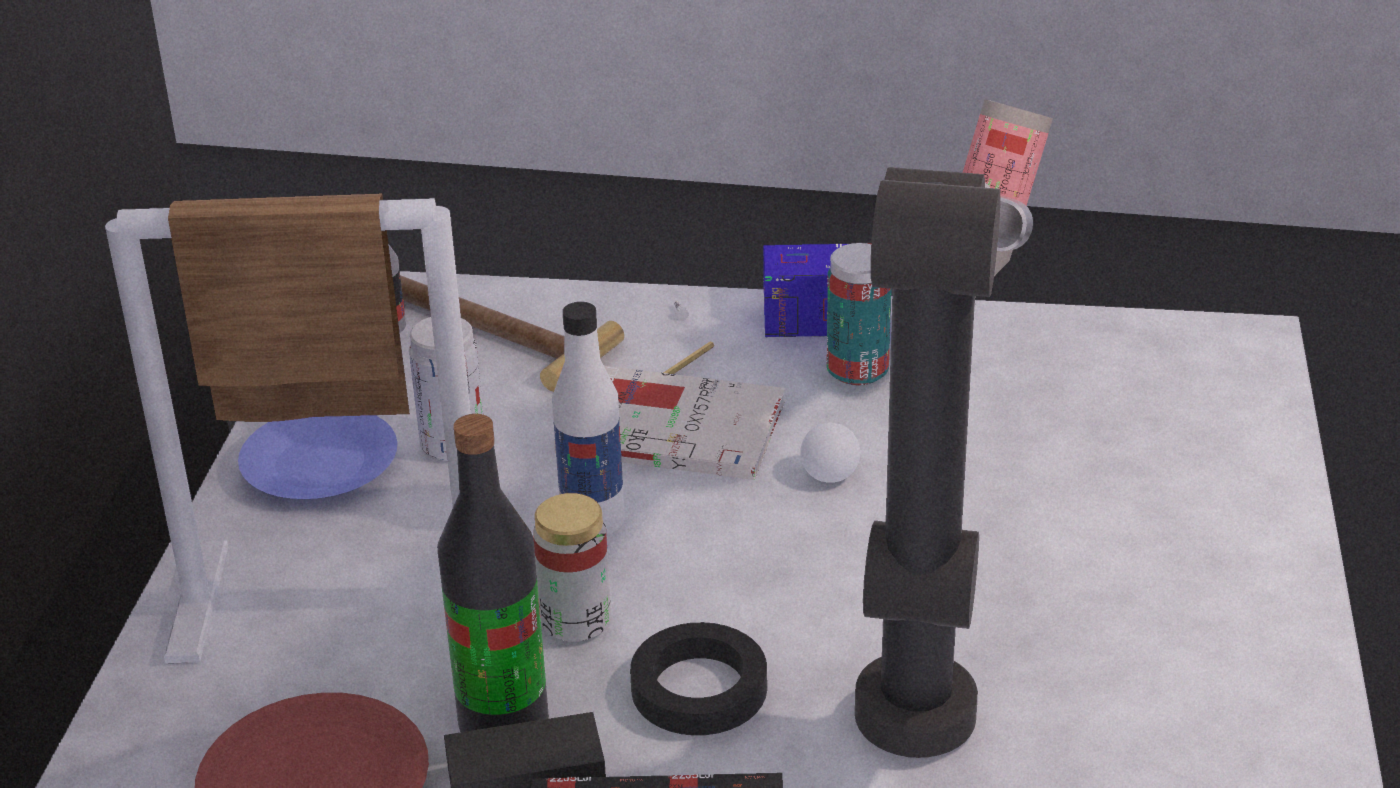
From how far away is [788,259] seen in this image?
223.8 cm

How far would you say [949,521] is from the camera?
1.616 metres

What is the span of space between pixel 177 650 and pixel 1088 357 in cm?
96.8

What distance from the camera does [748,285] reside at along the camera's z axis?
13.630 feet

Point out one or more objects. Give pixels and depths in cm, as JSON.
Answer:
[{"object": "box", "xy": [525, 753], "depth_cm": 168.9}, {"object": "bottle", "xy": [588, 419], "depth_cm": 190.0}]

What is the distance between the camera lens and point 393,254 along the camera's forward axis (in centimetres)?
223.7

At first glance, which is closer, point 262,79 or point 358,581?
point 358,581

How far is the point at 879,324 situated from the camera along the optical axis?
2.132 meters

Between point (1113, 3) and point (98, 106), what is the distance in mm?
2469

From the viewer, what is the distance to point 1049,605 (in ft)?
6.166

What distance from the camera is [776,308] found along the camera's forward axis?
7.320ft

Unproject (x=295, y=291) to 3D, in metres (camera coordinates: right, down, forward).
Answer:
(-0.326, -0.083, 1.708)

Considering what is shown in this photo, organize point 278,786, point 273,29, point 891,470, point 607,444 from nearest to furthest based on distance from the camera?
point 891,470 → point 278,786 → point 607,444 → point 273,29

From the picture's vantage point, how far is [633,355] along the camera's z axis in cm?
223.0

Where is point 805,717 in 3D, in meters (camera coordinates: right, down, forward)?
(0.088, 0.270, 1.768)

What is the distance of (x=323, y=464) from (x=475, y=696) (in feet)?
1.449

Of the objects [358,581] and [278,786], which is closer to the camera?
[278,786]

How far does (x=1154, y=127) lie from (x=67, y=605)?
8.914 feet
